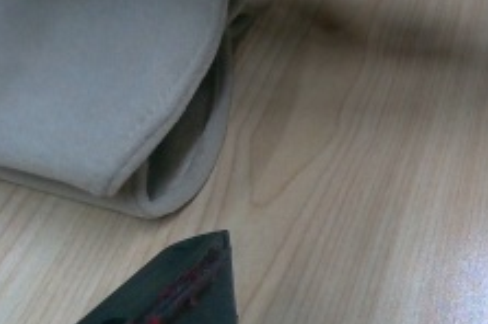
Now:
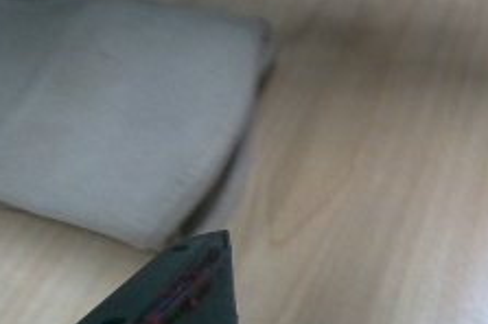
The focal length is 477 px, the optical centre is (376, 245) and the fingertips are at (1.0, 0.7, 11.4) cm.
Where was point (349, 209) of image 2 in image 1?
[335, 167]
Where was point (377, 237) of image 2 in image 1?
[366, 196]
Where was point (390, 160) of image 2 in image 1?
[377, 117]
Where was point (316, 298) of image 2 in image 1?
[301, 262]
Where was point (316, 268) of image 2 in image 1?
[300, 229]
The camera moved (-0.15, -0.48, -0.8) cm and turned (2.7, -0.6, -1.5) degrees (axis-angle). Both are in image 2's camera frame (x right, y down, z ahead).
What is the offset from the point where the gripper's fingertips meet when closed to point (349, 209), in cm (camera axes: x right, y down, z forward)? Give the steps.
Match in image 1: (335, 167)
Lens distortion: small
Corrected for the turn = (335, 167) rotated by (-2.7, 0.6, 1.5) degrees = (342, 189)
Shift in y = 189 − 209 = -20 px
Pixels from centre = 189 − 245 = -56 px
Depth = (focal length × move down − pixels from centre × move ahead) ÷ shift = (477 × (-0.48) − (-56) × (-0.8)) ÷ (-20) = (-228.96 − 44.8) ÷ (-20) = -273.76 ÷ (-20) = 13.7 cm
Right of the camera = (x − centre x) × depth ÷ focal length = (349 − 376) × 13.7 ÷ 477 = -0.8 cm
Down from the camera = (y − centre y) × depth ÷ focal length = (209 − 245) × 13.7 ÷ 477 = -1.0 cm
From the fingertips = (right, down, depth) − fingertips = (-0.8, -1.0, 13.7) − (1.0, 0.7, 11.4) = (-1.8, -1.7, 2.3) cm
Would the fingertips close on that exact spot? no
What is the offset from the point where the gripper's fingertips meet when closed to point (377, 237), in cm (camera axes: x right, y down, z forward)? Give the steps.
Match in image 1: (366, 196)
Lens distortion: small
Corrected for the turn = (366, 196) rotated by (-2.7, 0.6, 1.5) degrees = (372, 218)
Shift in y = 218 − 237 = -19 px
Pixels from centre = 218 − 245 = -27 px
Depth = (focal length × move down − pixels from centre × move ahead) ÷ shift = (477 × (-0.48) − (-27) × (-0.8)) ÷ (-19) = (-228.96 − 21.6) ÷ (-19) = -250.56 ÷ (-19) = 13.2 cm
Right of the camera = (x − centre x) × depth ÷ focal length = (377 − 376) × 13.2 ÷ 477 = 0.0 cm
Down from the camera = (y − centre y) × depth ÷ focal length = (237 − 245) × 13.2 ÷ 477 = -0.2 cm
From the fingertips = (right, down, depth) − fingertips = (0.0, -0.2, 13.2) − (1.0, 0.7, 11.4) = (-1.0, -0.9, 1.8) cm
Would the fingertips close on that exact spot? no
